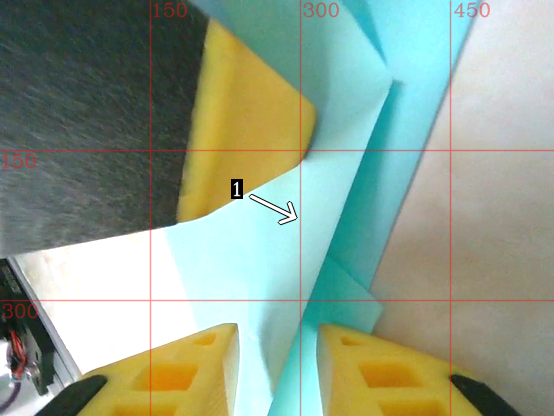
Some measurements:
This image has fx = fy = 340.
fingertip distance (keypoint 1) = 1.4in
